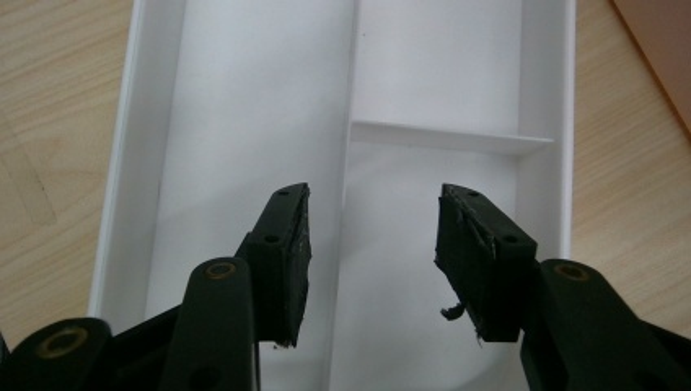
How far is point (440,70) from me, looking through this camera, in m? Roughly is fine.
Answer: 0.16 metres
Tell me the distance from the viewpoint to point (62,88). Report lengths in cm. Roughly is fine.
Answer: 15 centimetres
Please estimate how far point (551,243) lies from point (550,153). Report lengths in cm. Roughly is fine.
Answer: 4 centimetres
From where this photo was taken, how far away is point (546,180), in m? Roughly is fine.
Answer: 0.14 metres
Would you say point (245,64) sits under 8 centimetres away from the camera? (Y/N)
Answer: N
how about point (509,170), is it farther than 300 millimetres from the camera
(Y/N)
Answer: N
